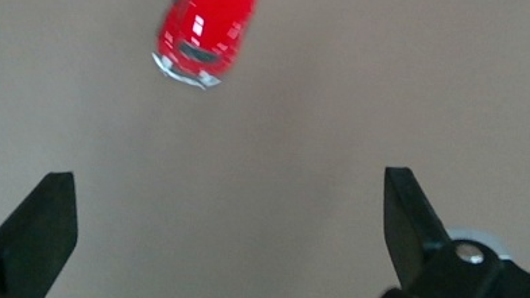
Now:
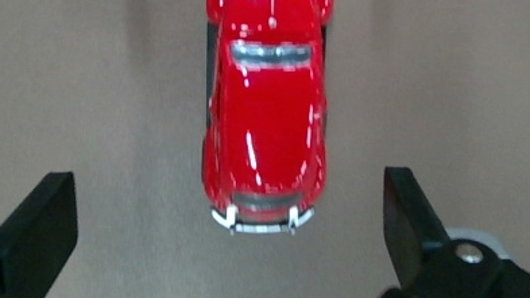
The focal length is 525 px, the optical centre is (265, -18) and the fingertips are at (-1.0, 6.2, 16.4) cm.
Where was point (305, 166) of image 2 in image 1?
[225, 46]
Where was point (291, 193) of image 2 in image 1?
[212, 54]
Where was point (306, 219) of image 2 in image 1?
[214, 84]
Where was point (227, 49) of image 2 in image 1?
out of view
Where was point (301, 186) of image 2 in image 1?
[218, 56]
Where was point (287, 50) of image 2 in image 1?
out of view
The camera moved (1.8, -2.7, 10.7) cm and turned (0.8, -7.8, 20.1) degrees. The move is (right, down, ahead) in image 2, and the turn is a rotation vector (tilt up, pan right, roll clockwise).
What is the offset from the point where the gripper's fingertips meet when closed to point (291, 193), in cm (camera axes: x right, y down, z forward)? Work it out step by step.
In image 1: (212, 54)
Lens distortion: small
With the camera's turn undone = (212, 54) rotated by (-0.8, 7.8, -20.1) degrees = (311, 63)
Parallax in y = 63 − 193 = -130 px
Pixels from centre = 63 − (-18) = 81 px
Depth = (focal length × move down − pixels from centre × move ahead) ÷ parallax = (525 × (-2.7) − 81 × 10.7) ÷ (-130) = (-1417.5 − 866.7) ÷ (-130) = -2284.2 ÷ (-130) = 17.6 cm
Right of the camera = (x − centre x) × depth ÷ focal length = (291 − 265) × 17.6 ÷ 525 = 0.9 cm
Down from the camera = (y − centre y) × depth ÷ focal length = (193 − (-18)) × 17.6 ÷ 525 = 7.1 cm
Offset = (right, down, depth) − fingertips = (0.9, 7.1, 17.6) − (-1.0, 6.2, 16.4) = (1.9, 0.9, 1.2) cm
Is that point where the fingertips would close? maybe
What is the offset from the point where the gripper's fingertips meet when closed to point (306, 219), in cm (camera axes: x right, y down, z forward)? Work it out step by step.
In image 1: (214, 84)
Lens distortion: small
With the camera's turn undone = (214, 84) rotated by (-0.8, 7.8, -20.1) degrees = (324, 90)
Parallax in y = 90 − 219 = -129 px
Pixels from centre = 90 − (-18) = 108 px
Depth = (focal length × move down − pixels from centre × move ahead) ÷ parallax = (525 × (-2.7) − 108 × 10.7) ÷ (-129) = (-1417.5 − 1155.6) ÷ (-129) = -2573.1 ÷ (-129) = 19.9 cm
Right of the camera = (x − centre x) × depth ÷ focal length = (306 − 265) × 19.9 ÷ 525 = 1.6 cm
Down from the camera = (y − centre y) × depth ÷ focal length = (219 − (-18)) × 19.9 ÷ 525 = 9.0 cm
Offset = (right, down, depth) − fingertips = (1.6, 9.0, 19.9) − (-1.0, 6.2, 16.4) = (2.6, 2.8, 3.5) cm
Is that point where the fingertips would close? no
